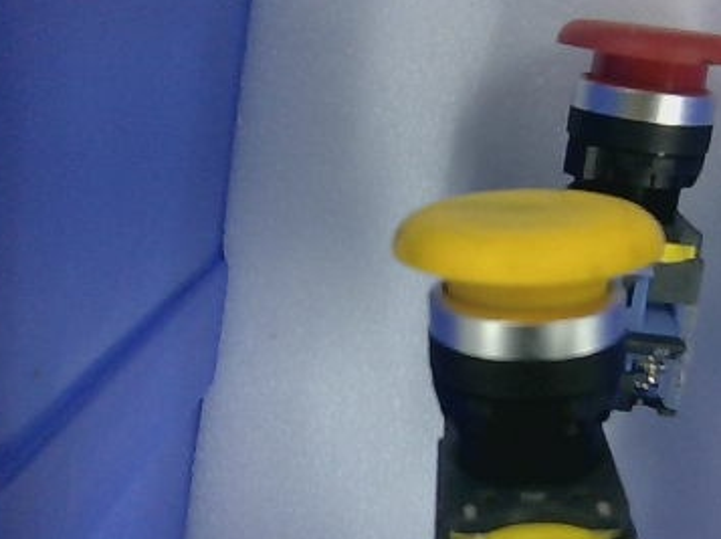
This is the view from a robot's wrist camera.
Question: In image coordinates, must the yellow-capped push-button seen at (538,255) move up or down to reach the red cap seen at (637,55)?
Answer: Up.

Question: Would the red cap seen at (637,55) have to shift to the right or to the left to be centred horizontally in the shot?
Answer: Left.

